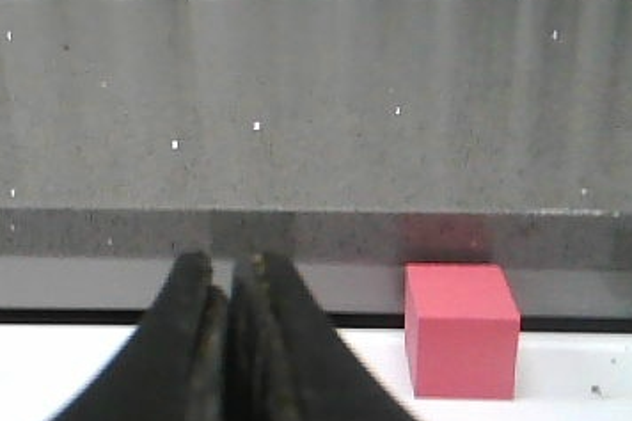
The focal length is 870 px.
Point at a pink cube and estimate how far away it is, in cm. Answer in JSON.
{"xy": [460, 309], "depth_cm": 52.1}
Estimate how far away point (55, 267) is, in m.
0.610
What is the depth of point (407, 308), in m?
0.560
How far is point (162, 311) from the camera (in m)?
0.105
